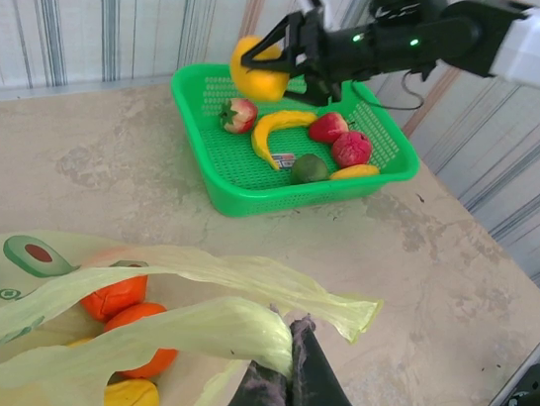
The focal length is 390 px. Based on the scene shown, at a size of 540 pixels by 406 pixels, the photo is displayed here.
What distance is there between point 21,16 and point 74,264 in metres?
0.383

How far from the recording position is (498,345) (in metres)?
0.578

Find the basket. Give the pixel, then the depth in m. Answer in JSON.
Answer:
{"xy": [217, 184], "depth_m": 0.471}

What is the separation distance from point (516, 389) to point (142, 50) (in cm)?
79.6

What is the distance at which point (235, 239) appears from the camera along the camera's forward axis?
1.786 ft

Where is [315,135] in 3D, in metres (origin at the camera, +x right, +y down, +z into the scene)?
(0.085, -0.125, 0.710)

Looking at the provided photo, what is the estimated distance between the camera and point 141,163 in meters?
0.572

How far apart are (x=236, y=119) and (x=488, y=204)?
21.59 inches

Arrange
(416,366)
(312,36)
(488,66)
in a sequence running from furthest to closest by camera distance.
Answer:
(416,366)
(312,36)
(488,66)

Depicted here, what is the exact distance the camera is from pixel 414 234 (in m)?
0.669

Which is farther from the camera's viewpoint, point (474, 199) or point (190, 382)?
point (474, 199)

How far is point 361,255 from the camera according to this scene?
0.599 metres

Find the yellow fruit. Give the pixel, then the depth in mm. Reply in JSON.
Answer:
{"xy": [254, 78], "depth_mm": 458}

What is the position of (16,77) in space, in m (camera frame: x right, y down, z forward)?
(-0.386, -0.190, 0.595)

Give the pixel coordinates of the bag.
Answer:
(168, 337)

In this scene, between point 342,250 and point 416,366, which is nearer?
point 416,366

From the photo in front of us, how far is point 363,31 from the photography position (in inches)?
16.15

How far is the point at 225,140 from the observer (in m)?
0.651

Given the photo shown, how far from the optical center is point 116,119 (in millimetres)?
610

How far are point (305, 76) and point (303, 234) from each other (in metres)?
0.241
